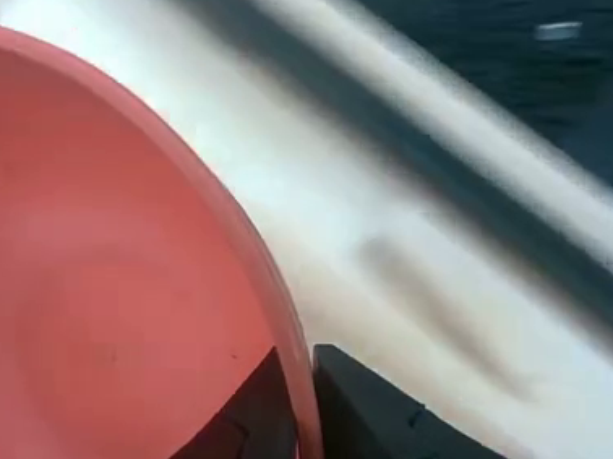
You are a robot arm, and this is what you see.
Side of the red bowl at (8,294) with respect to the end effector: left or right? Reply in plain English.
Horizontally, the red bowl at (8,294) is offset from the gripper to the left.

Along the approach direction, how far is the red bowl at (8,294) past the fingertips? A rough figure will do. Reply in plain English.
Counting only the direction the gripper points, the red bowl at (8,294) is ahead of the jaw tips by 3 centimeters.

